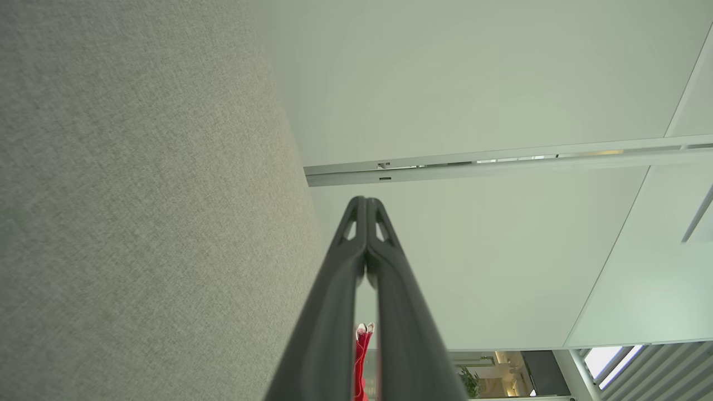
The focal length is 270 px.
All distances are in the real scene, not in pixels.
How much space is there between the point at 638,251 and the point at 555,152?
519 millimetres

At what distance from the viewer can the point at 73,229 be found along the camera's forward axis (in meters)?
0.117

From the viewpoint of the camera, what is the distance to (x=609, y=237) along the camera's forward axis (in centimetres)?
81.6

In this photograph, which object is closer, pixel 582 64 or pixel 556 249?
pixel 582 64

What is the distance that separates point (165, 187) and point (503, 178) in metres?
0.759

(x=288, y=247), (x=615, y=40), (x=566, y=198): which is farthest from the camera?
(x=566, y=198)

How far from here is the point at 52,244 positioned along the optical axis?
10.9 cm

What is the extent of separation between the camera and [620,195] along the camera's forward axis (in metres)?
0.740

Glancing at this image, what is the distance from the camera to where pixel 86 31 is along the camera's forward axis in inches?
4.81

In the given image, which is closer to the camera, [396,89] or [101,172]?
[101,172]

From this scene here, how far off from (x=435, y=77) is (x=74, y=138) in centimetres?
62.0

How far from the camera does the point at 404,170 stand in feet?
2.444

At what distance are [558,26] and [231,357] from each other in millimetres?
766

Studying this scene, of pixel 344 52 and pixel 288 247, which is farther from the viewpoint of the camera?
pixel 344 52

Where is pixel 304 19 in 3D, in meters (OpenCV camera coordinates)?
(-0.106, -0.360, 0.563)

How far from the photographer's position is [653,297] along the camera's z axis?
90.1 centimetres

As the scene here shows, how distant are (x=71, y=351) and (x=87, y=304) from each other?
0.068ft

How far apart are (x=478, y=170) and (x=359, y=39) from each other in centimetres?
43.8

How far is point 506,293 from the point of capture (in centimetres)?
95.2

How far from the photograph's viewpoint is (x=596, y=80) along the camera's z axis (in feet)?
1.921

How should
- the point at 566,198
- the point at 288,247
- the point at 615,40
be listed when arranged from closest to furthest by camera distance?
the point at 288,247
the point at 615,40
the point at 566,198

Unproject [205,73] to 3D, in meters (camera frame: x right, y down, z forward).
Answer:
(-0.112, -0.089, 0.202)

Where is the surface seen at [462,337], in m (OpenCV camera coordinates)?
(0.443, 0.604, 1.100)
